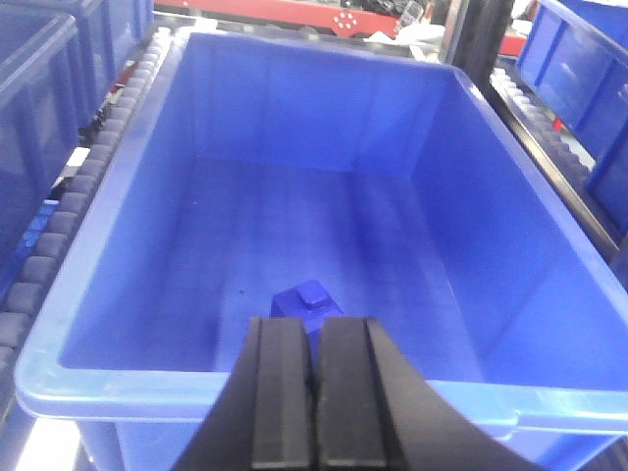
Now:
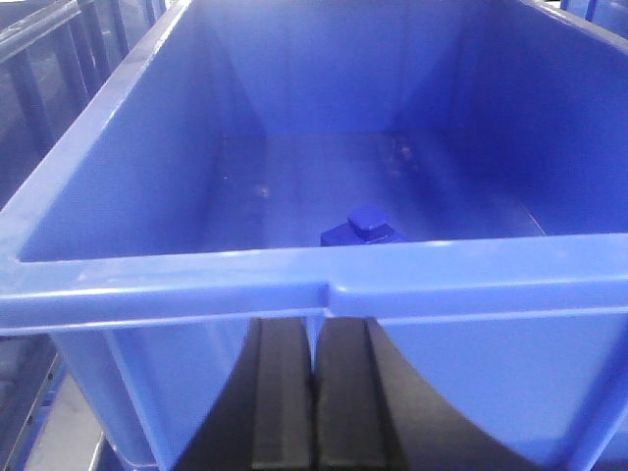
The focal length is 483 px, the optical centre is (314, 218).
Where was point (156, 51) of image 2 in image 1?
[154, 123]
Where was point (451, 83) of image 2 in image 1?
[406, 140]
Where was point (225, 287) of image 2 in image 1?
[204, 403]
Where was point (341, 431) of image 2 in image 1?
on the gripper
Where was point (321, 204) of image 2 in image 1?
[278, 243]
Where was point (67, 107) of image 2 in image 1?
[56, 122]
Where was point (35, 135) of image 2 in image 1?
[28, 156]
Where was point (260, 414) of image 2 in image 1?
on the gripper
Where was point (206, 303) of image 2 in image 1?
[190, 411]
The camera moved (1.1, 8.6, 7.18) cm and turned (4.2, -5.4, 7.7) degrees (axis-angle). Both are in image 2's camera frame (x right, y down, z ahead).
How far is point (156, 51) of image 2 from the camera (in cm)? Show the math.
In image 1: (154, 123)
Lens distortion: small
Corrected for the turn = (154, 123) rotated by (-4.2, 5.4, -7.7) degrees = (196, 180)
Parallax in y = 180 - 51 = 129 px
Pixels from centre = 180 - 218 = -38 px
Depth = (focal length * move down - pixels from centre * move ahead) / parallax = (483 * 8.6 - (-38) * 7.18) / 129 = (4153.8 - (-272.84)) / 129 = 4426.64 / 129 = 34.3 cm
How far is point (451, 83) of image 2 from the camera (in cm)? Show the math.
In image 1: (406, 140)
Lens distortion: small
Corrected for the turn = (406, 140) rotated by (-4.2, 5.4, -7.7) degrees = (444, 160)
Parallax in y = 160 - 83 = 77 px
Pixels from centre = 160 - 218 = -58 px
Depth = (focal length * move down - pixels from centre * move ahead) / parallax = (483 * 8.6 - (-58) * 7.18) / 77 = (4153.8 - (-416.44)) / 77 = 4570.24 / 77 = 59.4 cm
